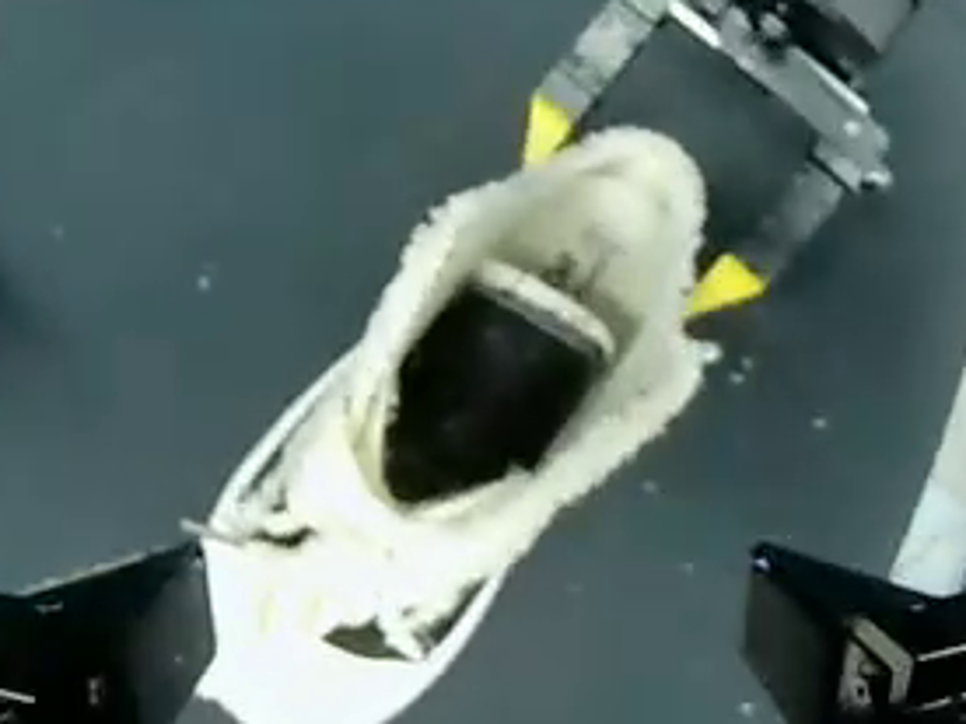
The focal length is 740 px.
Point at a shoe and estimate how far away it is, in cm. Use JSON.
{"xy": [519, 362], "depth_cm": 23.1}
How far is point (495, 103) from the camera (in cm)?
35.0
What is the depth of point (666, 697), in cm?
25.5
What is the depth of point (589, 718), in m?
0.25
